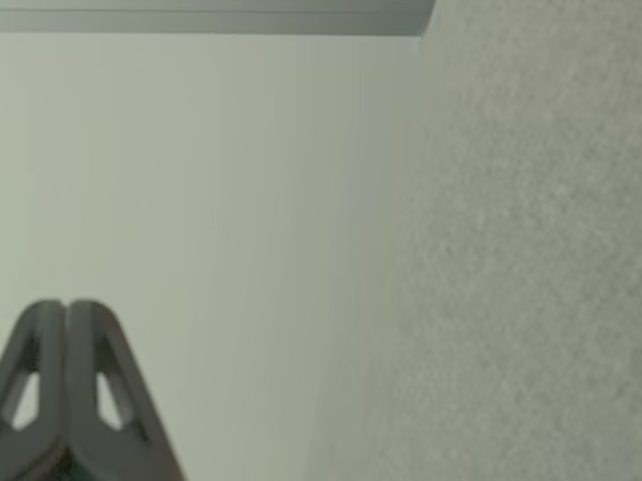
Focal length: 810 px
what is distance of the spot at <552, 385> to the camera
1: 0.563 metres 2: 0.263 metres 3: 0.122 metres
2
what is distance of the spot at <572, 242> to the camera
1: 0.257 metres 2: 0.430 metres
1
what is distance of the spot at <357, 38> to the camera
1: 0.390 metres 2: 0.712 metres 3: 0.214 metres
2
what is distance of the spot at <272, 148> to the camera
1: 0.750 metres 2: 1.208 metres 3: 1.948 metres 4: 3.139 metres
1
